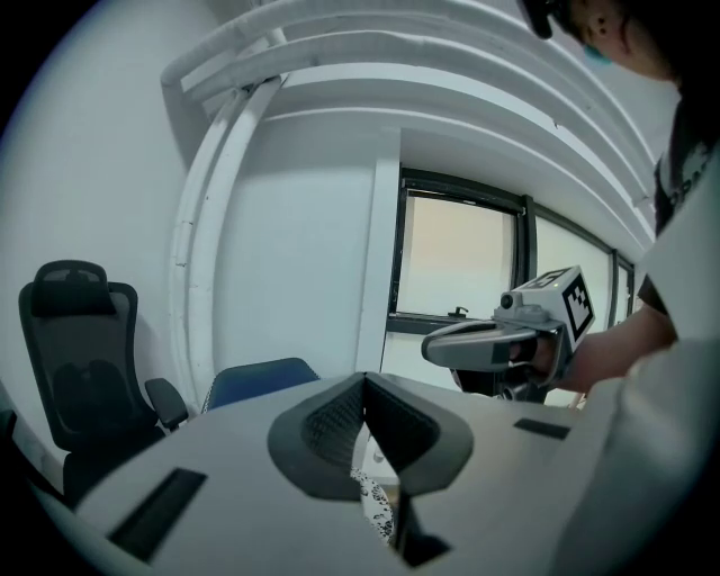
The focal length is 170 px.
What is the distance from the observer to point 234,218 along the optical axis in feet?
1.774

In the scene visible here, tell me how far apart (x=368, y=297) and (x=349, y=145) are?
1.804 feet

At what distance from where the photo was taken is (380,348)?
1.671 ft

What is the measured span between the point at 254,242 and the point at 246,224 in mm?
84

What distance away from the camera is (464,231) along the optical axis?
66.3 cm

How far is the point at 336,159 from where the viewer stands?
20.10 inches

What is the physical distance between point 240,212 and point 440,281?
85.9 centimetres

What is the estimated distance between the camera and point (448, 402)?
62 mm

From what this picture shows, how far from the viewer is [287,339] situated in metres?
0.539

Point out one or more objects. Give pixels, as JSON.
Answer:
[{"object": "cushion", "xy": [377, 513]}]

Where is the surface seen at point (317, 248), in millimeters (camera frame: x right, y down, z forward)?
(-132, -132, 524)

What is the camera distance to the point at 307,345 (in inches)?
21.02

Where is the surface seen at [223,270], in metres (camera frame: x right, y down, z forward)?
(-0.522, -0.073, 0.550)

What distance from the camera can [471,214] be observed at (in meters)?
0.654

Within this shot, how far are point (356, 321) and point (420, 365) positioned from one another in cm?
39.0
